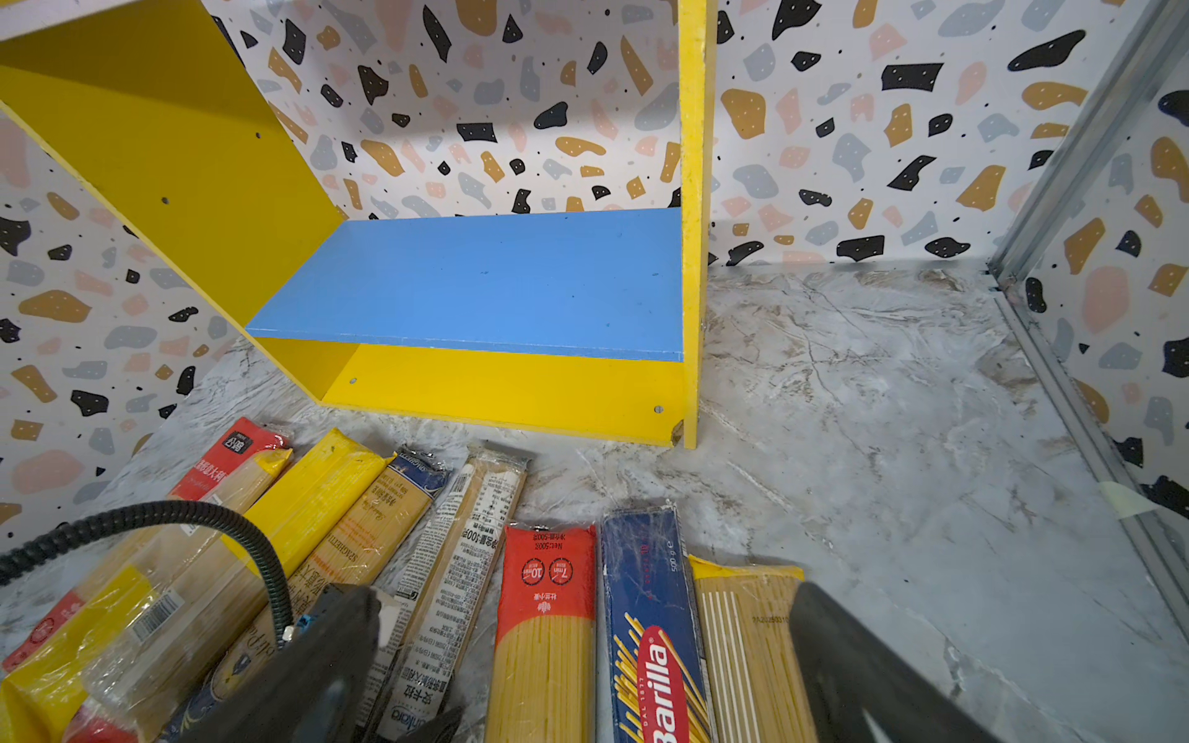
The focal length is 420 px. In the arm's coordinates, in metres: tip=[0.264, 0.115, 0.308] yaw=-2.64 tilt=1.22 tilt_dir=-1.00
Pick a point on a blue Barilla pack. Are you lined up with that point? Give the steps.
Blue Barilla pack: pixel (654, 641)
Spot straight below the gripper: (656, 716)
Error right in the picture ~ 0.004 m
Error up in the picture ~ 0.040 m
Picture right, in the arm's axes = (cos(yaw), sin(yaw)) = (cos(-2.64), sin(-2.64)) = (-0.877, -0.481)
Picture up, in the arm's axes = (-sin(yaw), cos(yaw)) = (0.481, -0.877)
Move = error right * picture right + error up * picture up = 0.004 * (-0.877, -0.481) + 0.040 * (0.481, -0.877) = (0.016, -0.037) m
Goal = tip + move = (0.264, 0.115) + (0.016, -0.037) = (0.280, 0.078) m
Distance to move = sqrt(0.016**2 + (-0.037)**2) = 0.040 m
Lined up (within 0.02 m)? 0.040 >= 0.02, so no
